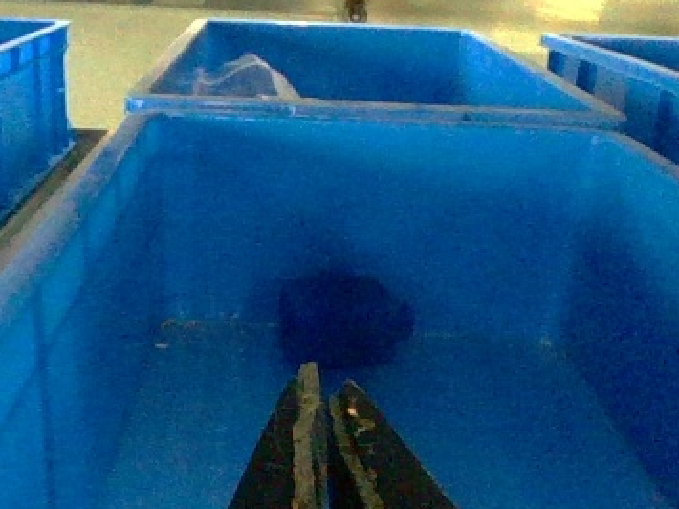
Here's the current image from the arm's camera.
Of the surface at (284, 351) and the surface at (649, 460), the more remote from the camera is the surface at (284, 351).
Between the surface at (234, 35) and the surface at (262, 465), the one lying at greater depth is the surface at (234, 35).
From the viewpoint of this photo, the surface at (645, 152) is 48.1 cm away.
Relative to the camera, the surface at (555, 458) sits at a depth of 45.4 cm.
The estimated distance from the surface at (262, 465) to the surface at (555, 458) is 40.4 cm.
